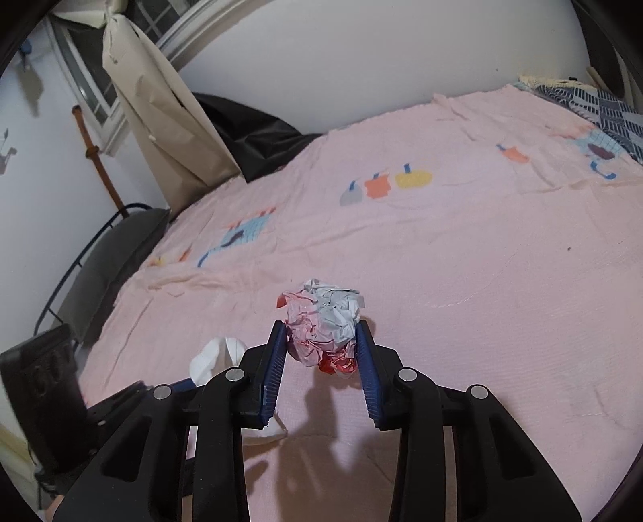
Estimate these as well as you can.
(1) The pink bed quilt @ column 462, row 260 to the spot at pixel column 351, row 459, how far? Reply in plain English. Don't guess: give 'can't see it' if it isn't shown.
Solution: The real-world distance between the pink bed quilt @ column 462, row 260 and the spot at pixel column 351, row 459 is approximately 15.4 centimeters.
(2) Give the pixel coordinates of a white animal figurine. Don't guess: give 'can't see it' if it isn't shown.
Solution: can't see it
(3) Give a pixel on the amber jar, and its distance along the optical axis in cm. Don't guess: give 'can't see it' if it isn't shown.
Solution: can't see it
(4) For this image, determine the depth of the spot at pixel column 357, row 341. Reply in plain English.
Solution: Relative to the camera, the spot at pixel column 357, row 341 sits at a depth of 11.4 centimeters.
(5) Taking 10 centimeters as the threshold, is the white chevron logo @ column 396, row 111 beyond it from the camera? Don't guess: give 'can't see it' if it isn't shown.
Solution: can't see it
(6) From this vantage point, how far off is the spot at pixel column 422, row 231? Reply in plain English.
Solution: The spot at pixel column 422, row 231 lies at roughly 20.2 centimeters from the camera.
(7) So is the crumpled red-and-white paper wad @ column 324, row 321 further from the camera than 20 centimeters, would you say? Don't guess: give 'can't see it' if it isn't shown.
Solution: No.
